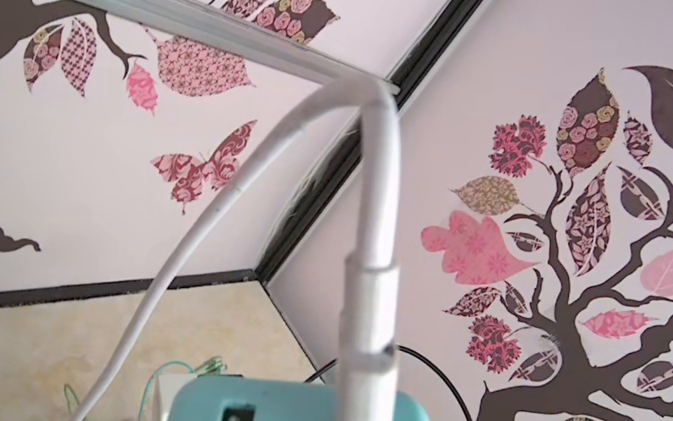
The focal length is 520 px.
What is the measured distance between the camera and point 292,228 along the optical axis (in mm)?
1052

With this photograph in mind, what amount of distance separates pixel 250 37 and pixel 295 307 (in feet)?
1.92

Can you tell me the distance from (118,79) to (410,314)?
0.59 meters

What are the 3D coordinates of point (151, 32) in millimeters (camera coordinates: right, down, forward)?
(-211, -184, 593)

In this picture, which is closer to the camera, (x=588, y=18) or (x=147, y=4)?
(x=147, y=4)

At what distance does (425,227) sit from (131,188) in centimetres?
48.8

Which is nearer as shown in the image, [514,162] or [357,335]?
[357,335]

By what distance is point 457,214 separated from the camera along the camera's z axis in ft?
2.91

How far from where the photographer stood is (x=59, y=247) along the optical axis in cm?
70.7

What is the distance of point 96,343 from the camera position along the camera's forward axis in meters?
0.68

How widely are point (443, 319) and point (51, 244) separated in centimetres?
63.0

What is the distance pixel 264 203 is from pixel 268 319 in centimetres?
20.7

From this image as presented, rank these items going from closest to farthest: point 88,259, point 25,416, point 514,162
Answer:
point 25,416
point 88,259
point 514,162

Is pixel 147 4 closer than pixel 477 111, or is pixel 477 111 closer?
pixel 147 4

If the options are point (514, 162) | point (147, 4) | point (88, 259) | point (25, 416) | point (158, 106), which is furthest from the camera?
point (514, 162)

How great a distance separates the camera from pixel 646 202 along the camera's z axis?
0.74m

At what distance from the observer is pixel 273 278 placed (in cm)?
110.5

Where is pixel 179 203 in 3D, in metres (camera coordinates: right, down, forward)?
(-0.259, -0.009, 0.829)

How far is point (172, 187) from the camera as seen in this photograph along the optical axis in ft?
2.60

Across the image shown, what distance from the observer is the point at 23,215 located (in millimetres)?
638

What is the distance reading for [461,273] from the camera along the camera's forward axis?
87.8 cm

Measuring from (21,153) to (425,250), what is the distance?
63.1 cm

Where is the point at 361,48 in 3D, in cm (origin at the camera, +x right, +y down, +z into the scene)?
(3.1, -22.3, 83.5)
